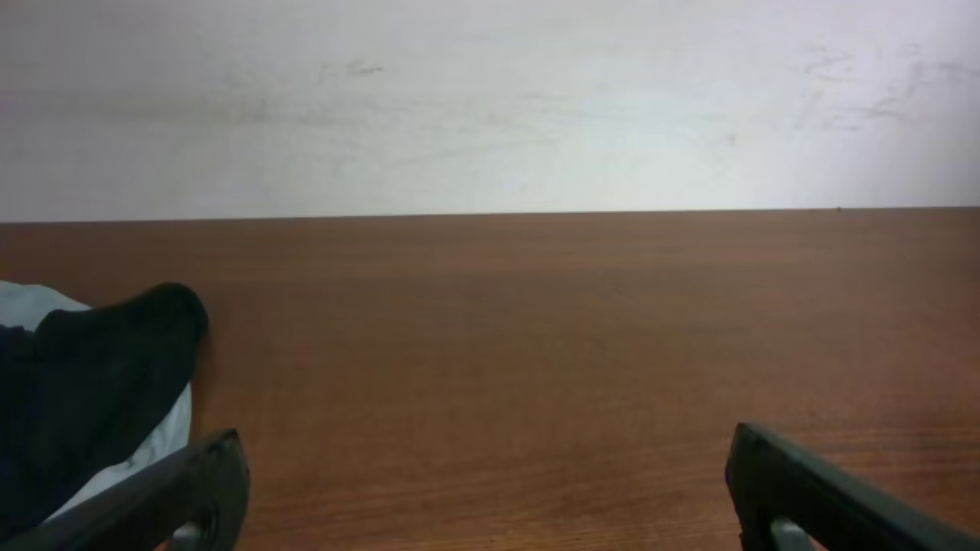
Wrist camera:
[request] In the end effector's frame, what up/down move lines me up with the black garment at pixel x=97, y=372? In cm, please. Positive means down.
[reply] 11.2
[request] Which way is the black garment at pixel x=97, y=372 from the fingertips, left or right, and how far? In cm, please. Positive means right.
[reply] -23.9
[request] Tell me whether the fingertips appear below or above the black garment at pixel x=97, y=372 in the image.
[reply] below
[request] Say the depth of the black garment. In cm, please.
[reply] 29.9
